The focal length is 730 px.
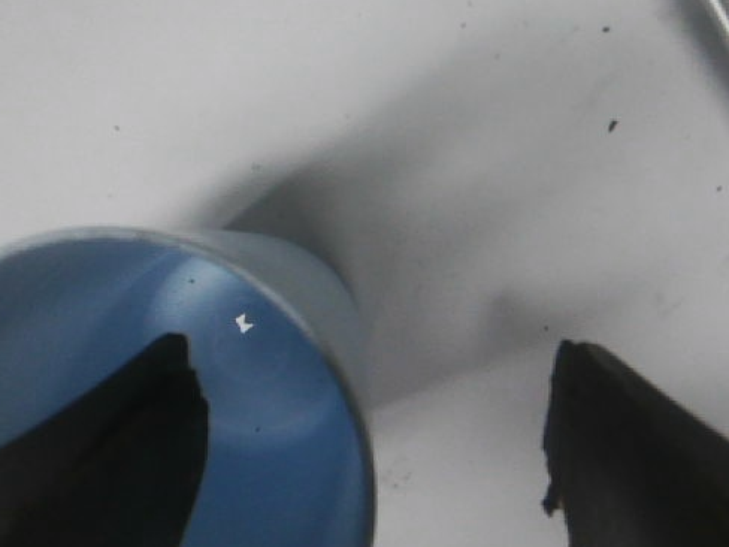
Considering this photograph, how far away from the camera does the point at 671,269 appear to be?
0.17 meters

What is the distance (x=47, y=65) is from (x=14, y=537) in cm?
14.1

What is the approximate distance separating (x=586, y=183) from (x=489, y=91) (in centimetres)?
3.1

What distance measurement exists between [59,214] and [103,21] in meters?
0.05

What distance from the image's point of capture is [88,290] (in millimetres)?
158

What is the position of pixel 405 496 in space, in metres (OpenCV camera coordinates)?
(0.010, 0.055, 0.187)

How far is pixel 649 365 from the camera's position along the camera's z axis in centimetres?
17.6

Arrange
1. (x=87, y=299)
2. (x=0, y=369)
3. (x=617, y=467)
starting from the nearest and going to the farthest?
1. (x=617, y=467)
2. (x=0, y=369)
3. (x=87, y=299)

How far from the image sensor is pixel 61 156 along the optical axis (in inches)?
7.24

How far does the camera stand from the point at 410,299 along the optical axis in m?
0.18

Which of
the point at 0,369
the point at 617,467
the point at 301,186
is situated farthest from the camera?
the point at 301,186

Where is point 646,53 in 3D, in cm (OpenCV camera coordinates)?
(6.5, -5.1, 16.5)

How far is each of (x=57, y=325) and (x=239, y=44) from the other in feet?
0.25

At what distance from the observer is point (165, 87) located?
0.586ft

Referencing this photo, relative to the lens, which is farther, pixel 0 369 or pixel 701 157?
pixel 701 157

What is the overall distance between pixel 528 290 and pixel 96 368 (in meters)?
0.10

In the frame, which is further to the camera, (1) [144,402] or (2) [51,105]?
(2) [51,105]

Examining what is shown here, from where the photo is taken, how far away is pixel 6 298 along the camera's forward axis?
136 millimetres

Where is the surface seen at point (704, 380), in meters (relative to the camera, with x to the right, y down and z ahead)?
(0.081, 0.025, 0.175)

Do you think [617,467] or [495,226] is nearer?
[617,467]

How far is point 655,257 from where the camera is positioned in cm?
17.2

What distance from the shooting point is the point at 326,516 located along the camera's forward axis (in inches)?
6.67
